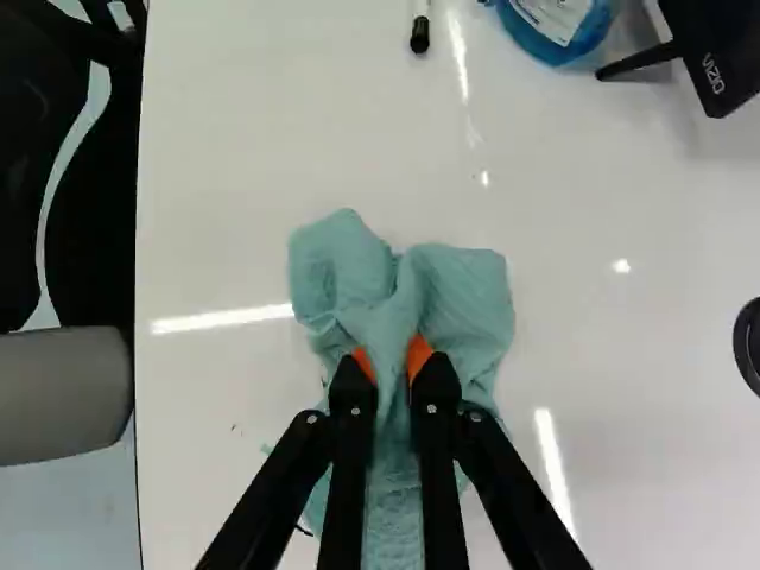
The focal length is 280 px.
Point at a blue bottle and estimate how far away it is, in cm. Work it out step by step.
Position in the image: (558, 30)
Edges: (511, 33), (606, 33)
Size in pixels = 606 - 511 = 95 px
True size ≈ 8.0 cm
Depth = focal length · true size / size in pixels = 280 · 8.0 / 95 = 23.6 cm
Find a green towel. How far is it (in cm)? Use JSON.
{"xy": [358, 293], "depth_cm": 16.3}
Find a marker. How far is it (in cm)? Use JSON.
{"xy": [420, 24], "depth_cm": 25.2}
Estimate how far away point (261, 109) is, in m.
0.253
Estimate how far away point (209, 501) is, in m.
0.194
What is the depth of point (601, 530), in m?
0.190
